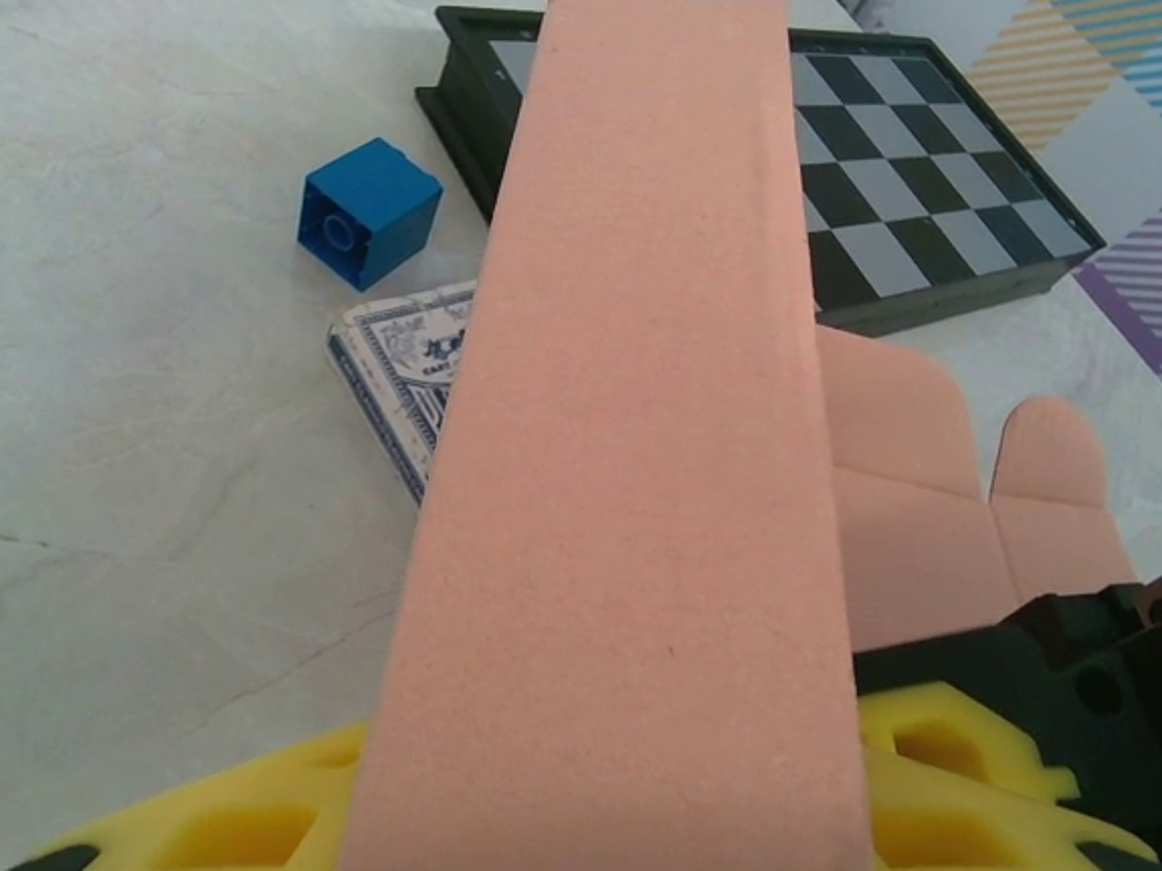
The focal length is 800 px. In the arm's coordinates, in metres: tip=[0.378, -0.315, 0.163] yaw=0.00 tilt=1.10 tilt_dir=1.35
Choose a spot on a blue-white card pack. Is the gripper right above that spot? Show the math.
Blue-white card pack: at (395, 346)
Spot straight below the gripper: (585, 761)
Gap right in the picture: about -0.018 m
Gap up in the picture: about 0.157 m
Picture right, in the arm's axes = (cos(yaw), sin(yaw)) = (cos(0.00), sin(0.00)) = (1.000, 0.000)
Picture up, in the arm's axes = (-sin(yaw), cos(yaw)) = (0.000, 1.000)
Move = gap right * picture right + gap up * picture up = -0.018 * (1.000, 0.000) + 0.157 * (0.000, 1.000) = (-0.018, 0.157) m
New position = tip + move = (0.378, -0.315) + (-0.018, 0.157) = (0.360, -0.158) m
Distance to move = sqrt((-0.018)^2 + 0.157^2) = 0.158 m
Lined up (within 0.02 m)? 0.158 >= 0.02, so no
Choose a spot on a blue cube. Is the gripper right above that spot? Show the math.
Blue cube: at (372, 201)
Spot straight below the gripper: (585, 761)
Gap right in the picture: about -0.035 m
Gap up in the picture: about 0.206 m
Picture right, in the arm's axes = (cos(yaw), sin(yaw)) = (cos(0.00), sin(0.00)) = (1.000, 0.000)
Picture up, in the arm's axes = (-sin(yaw), cos(yaw)) = (0.000, 1.000)
Move = gap right * picture right + gap up * picture up = -0.035 * (1.000, 0.000) + 0.206 * (0.000, 1.000) = (-0.035, 0.206) m
New position = tip + move = (0.378, -0.315) + (-0.035, 0.206) = (0.343, -0.109) m
Distance to move = sqrt((-0.035)^2 + 0.206^2) = 0.209 m
Lined up (within 0.02 m)? 0.209 >= 0.02, so no
